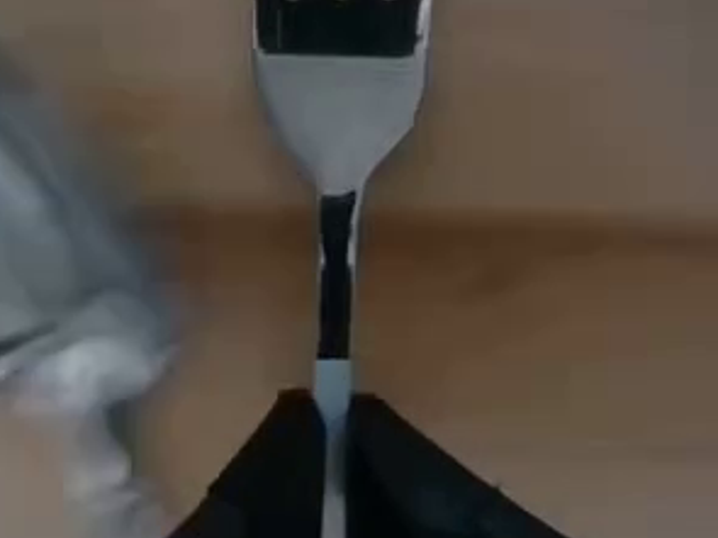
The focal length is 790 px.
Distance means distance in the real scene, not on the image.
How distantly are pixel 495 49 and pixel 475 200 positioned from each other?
0.021 m

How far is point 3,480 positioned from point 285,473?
0.080 metres

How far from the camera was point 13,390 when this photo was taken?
12.0cm

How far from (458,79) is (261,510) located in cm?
6.7

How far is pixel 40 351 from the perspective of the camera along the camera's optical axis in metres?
0.114

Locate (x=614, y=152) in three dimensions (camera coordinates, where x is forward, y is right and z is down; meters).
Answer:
(0.115, 0.035, -0.016)

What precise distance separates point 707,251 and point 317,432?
2.54 inches

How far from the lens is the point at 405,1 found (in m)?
0.101

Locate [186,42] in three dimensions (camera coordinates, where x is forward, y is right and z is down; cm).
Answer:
(11.1, -2.5, -3.2)

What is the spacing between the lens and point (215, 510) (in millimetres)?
69

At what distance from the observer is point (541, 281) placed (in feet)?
0.390

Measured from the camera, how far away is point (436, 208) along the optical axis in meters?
0.115

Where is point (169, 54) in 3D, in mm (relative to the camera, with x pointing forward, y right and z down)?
(112, -27, -31)

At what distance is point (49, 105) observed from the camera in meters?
0.111

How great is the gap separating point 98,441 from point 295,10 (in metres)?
0.076

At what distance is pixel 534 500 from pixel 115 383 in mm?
69

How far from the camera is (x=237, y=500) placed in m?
0.071

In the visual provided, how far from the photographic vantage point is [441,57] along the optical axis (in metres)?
0.110
